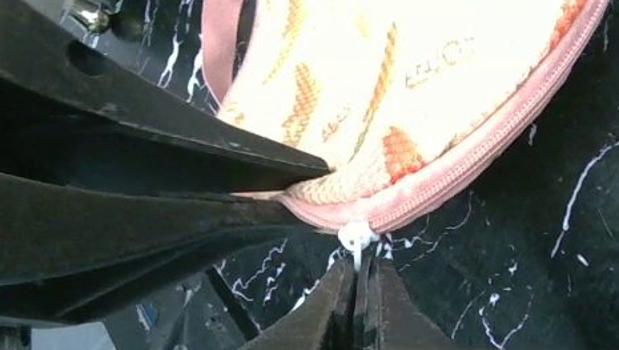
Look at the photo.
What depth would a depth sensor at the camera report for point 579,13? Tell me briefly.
Depth: 13.8 cm.
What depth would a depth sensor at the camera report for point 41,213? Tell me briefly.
Depth: 11.5 cm.
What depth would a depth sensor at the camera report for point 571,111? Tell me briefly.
Depth: 17.9 cm.
